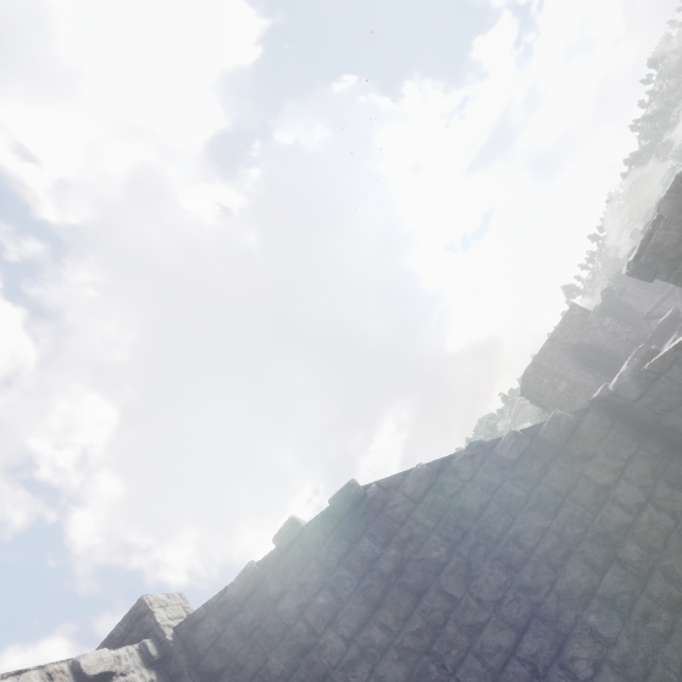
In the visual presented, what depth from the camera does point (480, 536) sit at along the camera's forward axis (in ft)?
22.2

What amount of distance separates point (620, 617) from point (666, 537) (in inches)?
58.0

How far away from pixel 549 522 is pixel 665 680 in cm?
226

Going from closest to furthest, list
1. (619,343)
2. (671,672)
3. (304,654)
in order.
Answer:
1. (671,672)
2. (304,654)
3. (619,343)

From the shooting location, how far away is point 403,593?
21.7 feet

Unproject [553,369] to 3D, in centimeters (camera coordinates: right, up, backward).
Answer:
(1337, -186, -2449)

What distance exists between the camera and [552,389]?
954 inches

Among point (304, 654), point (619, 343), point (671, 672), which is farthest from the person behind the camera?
point (619, 343)

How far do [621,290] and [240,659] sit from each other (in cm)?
7544

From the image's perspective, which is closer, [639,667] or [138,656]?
[639,667]

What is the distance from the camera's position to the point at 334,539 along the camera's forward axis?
24.2ft

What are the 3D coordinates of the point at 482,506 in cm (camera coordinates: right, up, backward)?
(257, -304, -700)

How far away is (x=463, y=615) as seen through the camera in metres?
6.23

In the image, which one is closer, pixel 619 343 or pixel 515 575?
pixel 515 575

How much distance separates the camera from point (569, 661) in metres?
5.61

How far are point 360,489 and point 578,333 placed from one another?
75.9 feet

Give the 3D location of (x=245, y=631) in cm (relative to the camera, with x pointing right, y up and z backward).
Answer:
(-174, -534, -701)

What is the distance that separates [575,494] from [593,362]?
26.9 metres

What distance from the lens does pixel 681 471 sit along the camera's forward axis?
6.51 meters

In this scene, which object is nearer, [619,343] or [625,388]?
[625,388]

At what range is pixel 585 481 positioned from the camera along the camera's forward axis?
6793 millimetres

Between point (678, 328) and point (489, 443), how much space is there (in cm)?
1798

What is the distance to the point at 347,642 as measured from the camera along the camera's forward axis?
21.3 ft
